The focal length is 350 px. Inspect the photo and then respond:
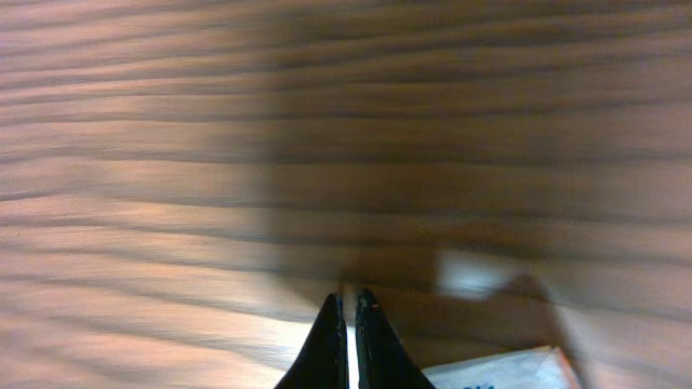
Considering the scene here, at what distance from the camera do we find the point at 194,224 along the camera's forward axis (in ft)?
0.331

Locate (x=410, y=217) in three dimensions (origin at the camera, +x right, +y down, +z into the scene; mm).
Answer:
(17, 6, 88)

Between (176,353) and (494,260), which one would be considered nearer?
(494,260)

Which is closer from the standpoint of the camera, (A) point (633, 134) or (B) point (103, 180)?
(A) point (633, 134)

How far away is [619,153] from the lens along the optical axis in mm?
75

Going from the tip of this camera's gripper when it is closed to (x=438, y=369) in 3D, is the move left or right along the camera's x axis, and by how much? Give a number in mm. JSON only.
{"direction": "right", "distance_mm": 27}

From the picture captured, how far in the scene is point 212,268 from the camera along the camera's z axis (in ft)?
0.339

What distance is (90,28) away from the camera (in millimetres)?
93

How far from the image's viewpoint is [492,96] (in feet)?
0.254

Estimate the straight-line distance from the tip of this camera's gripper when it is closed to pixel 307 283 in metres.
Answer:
0.014

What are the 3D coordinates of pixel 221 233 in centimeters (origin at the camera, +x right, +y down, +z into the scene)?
(-3.5, 1.2, 10.0)

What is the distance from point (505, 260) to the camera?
0.086 m

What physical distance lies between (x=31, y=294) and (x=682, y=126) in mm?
192

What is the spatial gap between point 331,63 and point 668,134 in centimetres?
7.4

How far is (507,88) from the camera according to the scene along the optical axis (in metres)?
0.076

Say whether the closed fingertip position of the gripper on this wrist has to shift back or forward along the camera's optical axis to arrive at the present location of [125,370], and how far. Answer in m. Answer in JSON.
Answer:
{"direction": "forward", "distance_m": 0.026}

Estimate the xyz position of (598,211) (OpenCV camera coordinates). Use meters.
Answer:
(0.058, 0.004, 0.079)

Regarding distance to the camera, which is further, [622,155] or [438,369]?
[438,369]

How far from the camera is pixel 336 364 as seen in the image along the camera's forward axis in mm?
61

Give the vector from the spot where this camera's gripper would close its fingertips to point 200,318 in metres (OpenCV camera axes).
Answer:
(-0.044, 0.004, 0.014)

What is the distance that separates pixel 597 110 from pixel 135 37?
112mm

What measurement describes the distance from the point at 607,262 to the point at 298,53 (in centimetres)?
8.8

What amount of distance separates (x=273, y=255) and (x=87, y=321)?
0.249 feet

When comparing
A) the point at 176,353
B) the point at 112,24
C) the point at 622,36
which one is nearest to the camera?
the point at 622,36

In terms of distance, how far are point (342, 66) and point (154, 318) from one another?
9.8 cm

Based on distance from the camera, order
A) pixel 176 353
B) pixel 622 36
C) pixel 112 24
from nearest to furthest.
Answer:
1. pixel 622 36
2. pixel 112 24
3. pixel 176 353

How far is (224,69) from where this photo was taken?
0.289 ft
